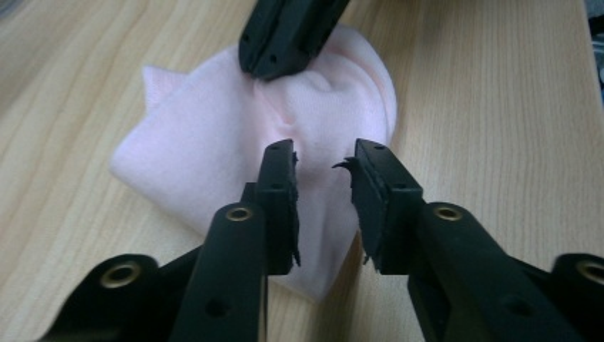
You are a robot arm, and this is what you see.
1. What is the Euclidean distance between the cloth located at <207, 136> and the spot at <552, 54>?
Approx. 16 centimetres
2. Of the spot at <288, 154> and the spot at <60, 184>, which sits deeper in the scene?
The spot at <60, 184>
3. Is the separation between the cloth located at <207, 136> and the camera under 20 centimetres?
Yep
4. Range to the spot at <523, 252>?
Approx. 11 centimetres
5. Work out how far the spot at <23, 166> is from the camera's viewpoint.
Approx. 13 centimetres
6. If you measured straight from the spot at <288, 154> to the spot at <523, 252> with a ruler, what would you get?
Approx. 9 centimetres
